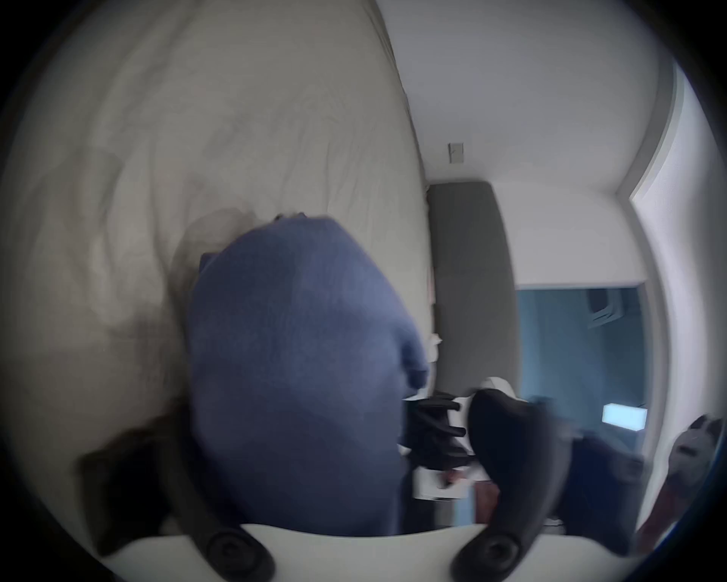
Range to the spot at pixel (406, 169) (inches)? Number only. 19.1
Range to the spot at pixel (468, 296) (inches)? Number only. 43.6
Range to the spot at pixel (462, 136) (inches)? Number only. 40.3
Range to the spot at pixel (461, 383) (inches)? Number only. 38.4
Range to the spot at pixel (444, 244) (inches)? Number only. 49.3
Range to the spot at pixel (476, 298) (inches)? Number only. 42.8
